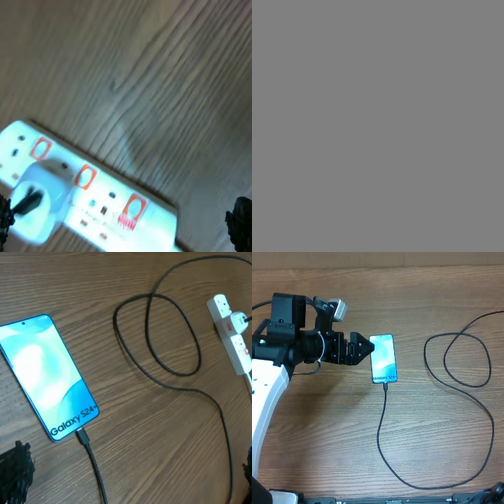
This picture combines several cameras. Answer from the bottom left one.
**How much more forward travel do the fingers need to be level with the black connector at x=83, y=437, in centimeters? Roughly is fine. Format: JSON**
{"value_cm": 17}

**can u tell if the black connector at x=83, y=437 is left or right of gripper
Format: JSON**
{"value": "left"}

